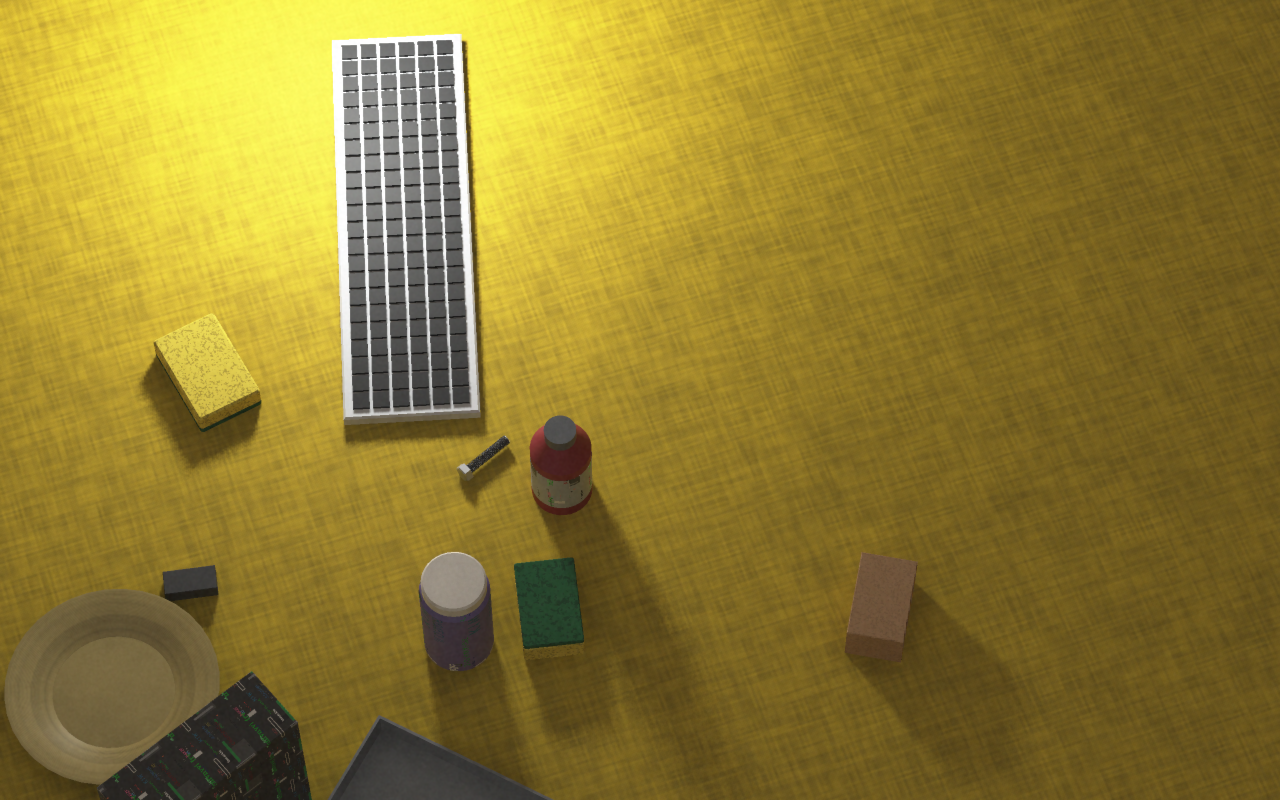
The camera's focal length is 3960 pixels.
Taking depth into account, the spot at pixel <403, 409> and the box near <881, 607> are 0.50 m apart.
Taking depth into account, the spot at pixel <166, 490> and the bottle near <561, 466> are 0.39 m apart.
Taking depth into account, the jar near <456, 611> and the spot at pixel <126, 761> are 0.34 m apart.
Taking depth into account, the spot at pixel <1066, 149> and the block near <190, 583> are 0.97 m apart.
